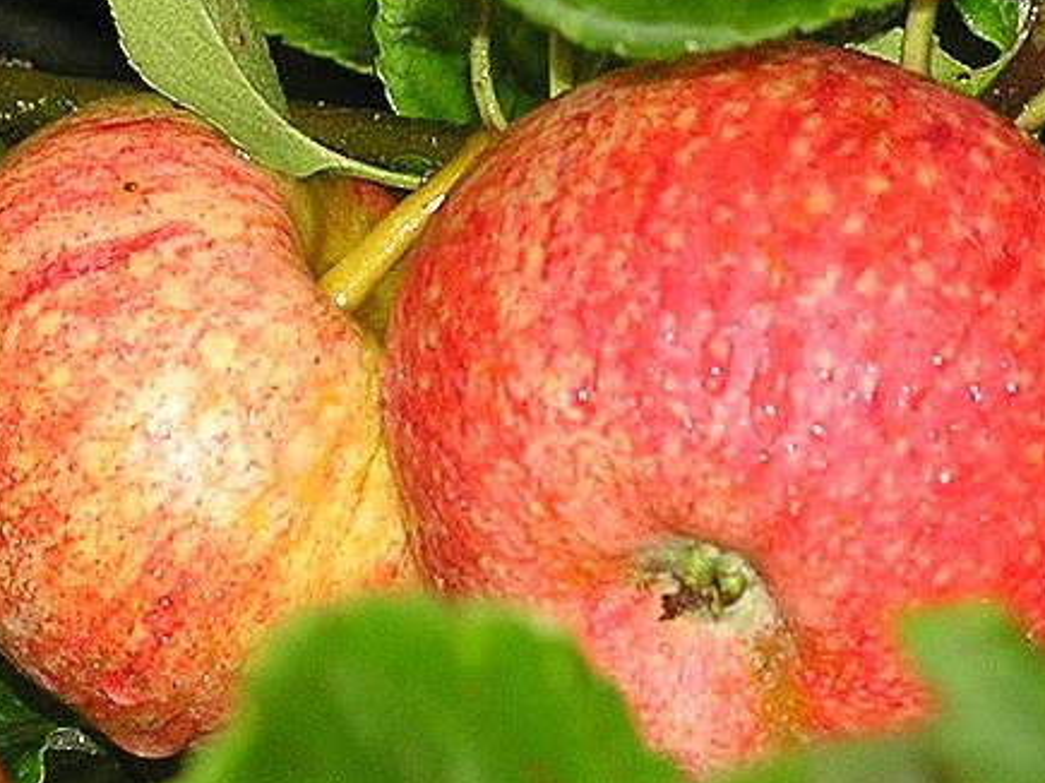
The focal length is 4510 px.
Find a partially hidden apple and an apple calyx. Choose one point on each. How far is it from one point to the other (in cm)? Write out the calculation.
Partially hidden apple: pixel (781, 390), depth ~ 38.0 cm
Apple calyx: pixel (712, 587), depth ~ 39.5 cm
Offset in the image plane ~ 1.8 cm
Depth offset = 39.5 - 38.0 = 1.5 cm
Total distance = sqrt(offset in the image plane**2 + depth offset**2) = sqrt(1.8**2 + 1.5**2) = 2.3 cm
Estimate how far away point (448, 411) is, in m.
0.395
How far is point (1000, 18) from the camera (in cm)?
43.3
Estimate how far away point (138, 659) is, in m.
0.410
